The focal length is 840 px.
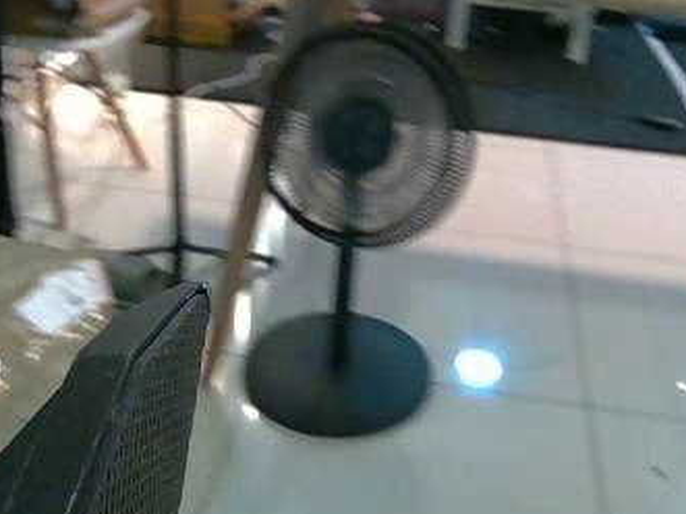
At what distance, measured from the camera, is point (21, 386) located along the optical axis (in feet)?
2.700

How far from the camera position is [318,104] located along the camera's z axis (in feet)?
3.776

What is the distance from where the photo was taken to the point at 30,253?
3.239ft

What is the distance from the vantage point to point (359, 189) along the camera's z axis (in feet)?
3.779

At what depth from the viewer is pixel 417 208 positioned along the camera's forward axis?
3.789 feet

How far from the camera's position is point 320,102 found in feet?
3.775

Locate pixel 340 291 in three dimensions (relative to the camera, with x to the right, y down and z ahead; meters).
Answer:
(-0.002, 0.050, 1.294)

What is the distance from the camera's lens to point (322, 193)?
1152 mm

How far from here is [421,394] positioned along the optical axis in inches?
52.66

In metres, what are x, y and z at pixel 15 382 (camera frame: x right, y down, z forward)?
(-0.314, 0.119, 0.827)

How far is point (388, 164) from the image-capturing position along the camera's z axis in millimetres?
1152

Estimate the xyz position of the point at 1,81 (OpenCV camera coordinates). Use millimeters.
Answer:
(-501, -258, 1235)
